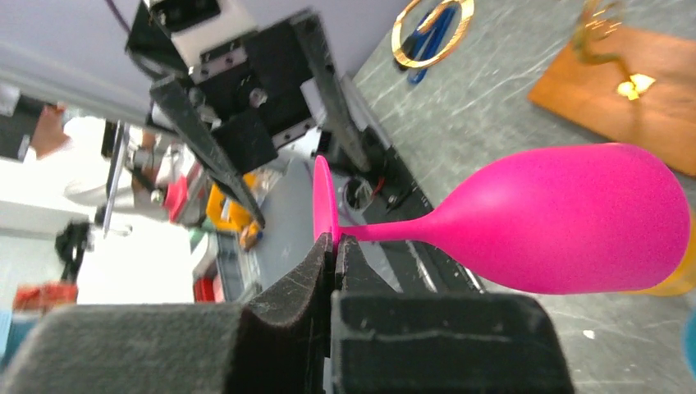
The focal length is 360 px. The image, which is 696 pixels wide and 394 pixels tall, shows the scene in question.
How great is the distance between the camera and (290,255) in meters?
0.842

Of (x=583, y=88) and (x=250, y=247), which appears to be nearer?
(x=583, y=88)

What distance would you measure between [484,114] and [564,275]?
437mm

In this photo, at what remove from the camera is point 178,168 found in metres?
1.531

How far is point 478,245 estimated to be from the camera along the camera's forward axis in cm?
16.8

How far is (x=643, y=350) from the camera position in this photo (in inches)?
13.85

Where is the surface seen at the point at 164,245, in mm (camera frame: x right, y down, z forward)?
(-1561, 415, 2911)

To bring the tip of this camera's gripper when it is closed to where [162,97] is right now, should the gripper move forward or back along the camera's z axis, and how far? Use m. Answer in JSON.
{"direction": "forward", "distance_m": 0.091}

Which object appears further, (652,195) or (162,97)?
(162,97)

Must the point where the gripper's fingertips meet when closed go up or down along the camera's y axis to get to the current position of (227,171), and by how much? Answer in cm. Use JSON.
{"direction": "up", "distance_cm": 3.5}

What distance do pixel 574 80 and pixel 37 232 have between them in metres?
3.577

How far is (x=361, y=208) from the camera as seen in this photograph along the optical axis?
702mm

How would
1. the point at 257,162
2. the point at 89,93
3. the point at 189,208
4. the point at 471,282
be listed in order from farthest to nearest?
the point at 189,208 > the point at 89,93 > the point at 471,282 > the point at 257,162

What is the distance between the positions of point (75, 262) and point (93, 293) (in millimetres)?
337

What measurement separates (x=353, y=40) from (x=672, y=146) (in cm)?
62.3

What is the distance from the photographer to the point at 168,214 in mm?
1545

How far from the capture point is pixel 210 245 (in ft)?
8.718

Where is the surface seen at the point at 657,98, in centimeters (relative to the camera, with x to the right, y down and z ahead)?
(32.4, -10.3, 37.7)

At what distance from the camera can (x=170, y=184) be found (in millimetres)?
1521

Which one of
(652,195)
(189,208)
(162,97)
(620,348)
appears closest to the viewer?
(652,195)

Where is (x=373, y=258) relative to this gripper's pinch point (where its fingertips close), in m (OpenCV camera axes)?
(0.040, 0.095, 0.498)

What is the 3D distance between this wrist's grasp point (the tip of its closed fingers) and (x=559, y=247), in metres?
0.097

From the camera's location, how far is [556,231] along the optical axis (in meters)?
0.157

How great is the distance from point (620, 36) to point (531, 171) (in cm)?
38.3

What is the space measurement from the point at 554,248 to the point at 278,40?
228 millimetres

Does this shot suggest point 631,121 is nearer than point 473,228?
No

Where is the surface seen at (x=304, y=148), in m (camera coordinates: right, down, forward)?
(-0.083, -0.079, 0.599)
